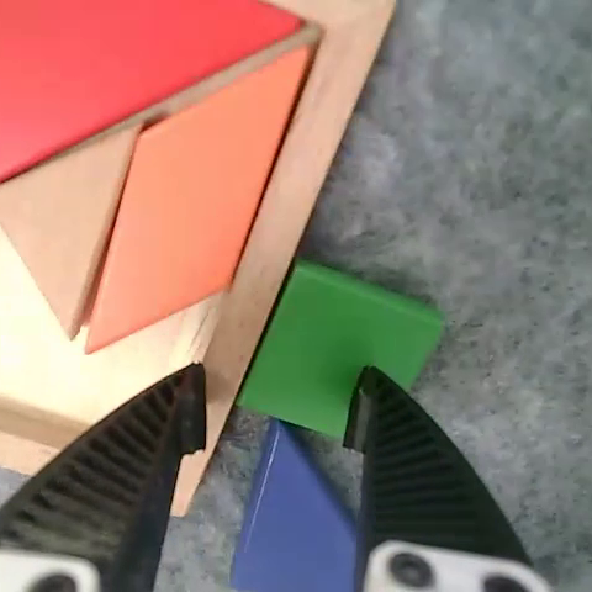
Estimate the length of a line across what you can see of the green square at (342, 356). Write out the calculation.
Physical size ≈ 3.5 cm
Edge pixels: (312, 430), (373, 284)
Size in the image = √((373 - 312)² + (430 - 284)²) = 158 px
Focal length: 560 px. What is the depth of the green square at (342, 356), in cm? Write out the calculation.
Distance from the camera = focal length · physical size / size in the image = 560 · 3.5 / 158 = 12.4 cm
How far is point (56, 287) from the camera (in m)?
0.116
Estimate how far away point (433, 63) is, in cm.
10.8
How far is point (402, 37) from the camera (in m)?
0.107
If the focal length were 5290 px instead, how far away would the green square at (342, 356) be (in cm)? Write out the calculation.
Distance from the camera = focal length · physical size / size in the image = 5290 · 3.5 / 158 = 117.2 cm
